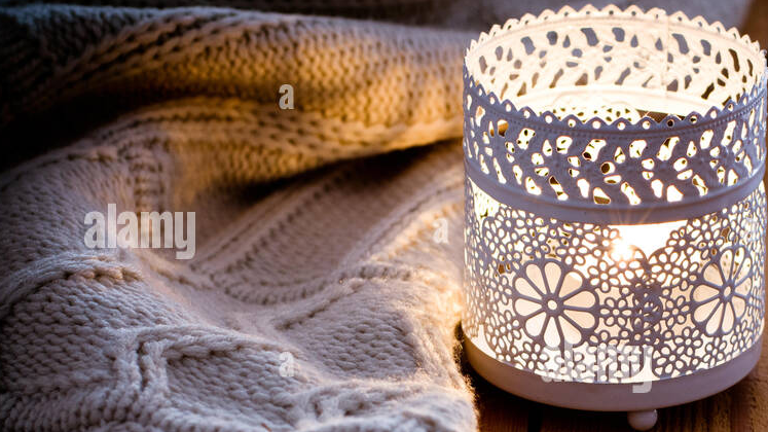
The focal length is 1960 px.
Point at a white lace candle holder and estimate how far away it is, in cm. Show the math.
Pixel: (615, 206)
Edges: (615, 9), (615, 406)
Size in the image = 406 - 9 = 397 px
Real size: about 10.1 cm
Distance = focal length * real size / size in the image = 1960 * 10.1 / 397 = 49.9 cm
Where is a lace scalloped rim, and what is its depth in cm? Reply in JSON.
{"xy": [597, 120], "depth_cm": 47.8}
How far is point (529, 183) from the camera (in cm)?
49.3
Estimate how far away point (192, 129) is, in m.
0.566
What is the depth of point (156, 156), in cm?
55.5
